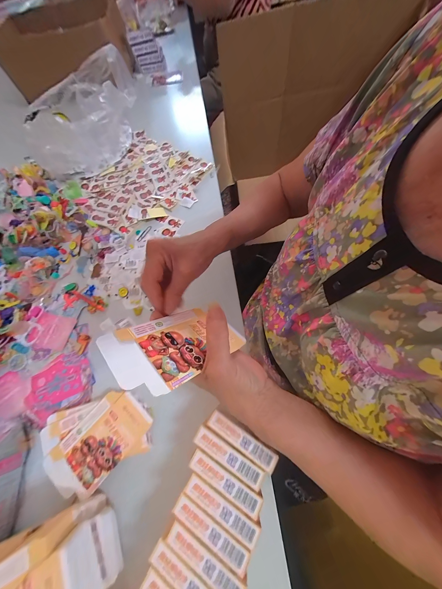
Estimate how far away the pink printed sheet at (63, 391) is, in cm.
34.5
